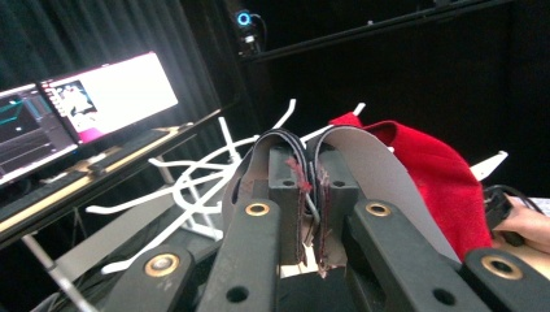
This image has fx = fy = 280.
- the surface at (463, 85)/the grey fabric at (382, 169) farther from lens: The surface at (463, 85).
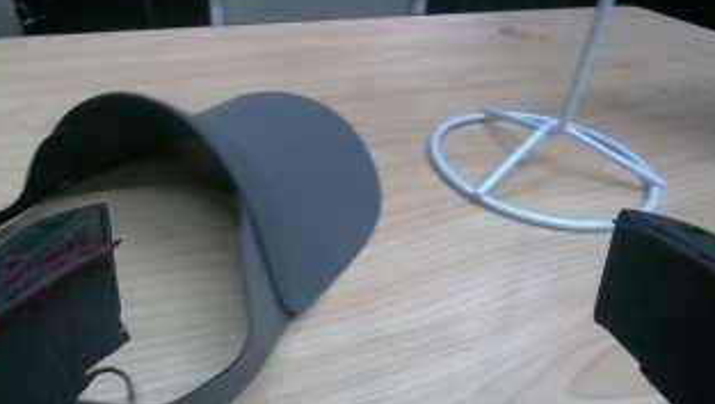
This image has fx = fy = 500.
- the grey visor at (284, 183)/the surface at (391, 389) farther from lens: The grey visor at (284, 183).
